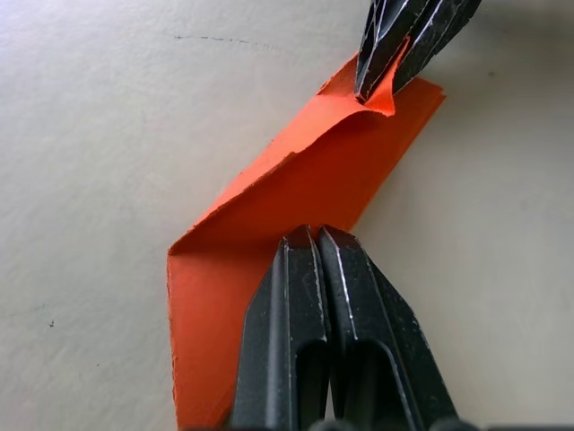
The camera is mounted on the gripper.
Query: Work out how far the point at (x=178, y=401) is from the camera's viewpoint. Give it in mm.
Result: About 85 mm.
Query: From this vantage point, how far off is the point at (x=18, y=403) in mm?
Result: About 87 mm.
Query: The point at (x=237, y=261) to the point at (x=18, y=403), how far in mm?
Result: About 64 mm.
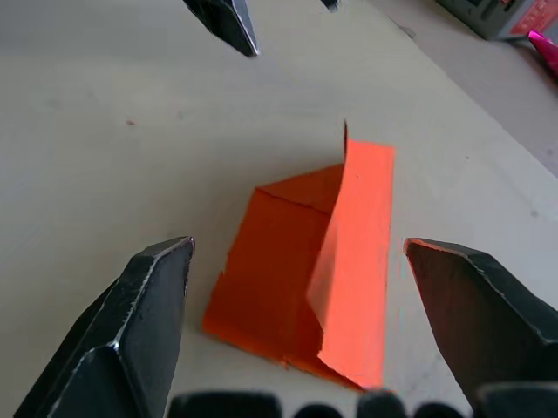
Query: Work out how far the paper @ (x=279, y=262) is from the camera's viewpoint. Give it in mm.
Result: About 139 mm.
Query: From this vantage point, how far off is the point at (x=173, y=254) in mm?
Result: About 83 mm.
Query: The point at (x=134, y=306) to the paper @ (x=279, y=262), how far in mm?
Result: About 80 mm.
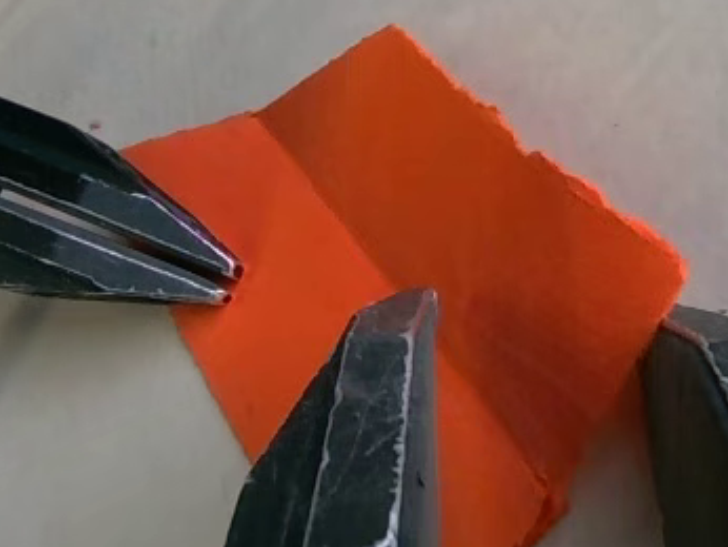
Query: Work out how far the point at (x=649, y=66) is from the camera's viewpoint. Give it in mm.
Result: About 120 mm.
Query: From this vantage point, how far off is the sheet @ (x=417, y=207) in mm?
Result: About 132 mm.
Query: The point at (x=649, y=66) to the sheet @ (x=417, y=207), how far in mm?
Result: About 42 mm.
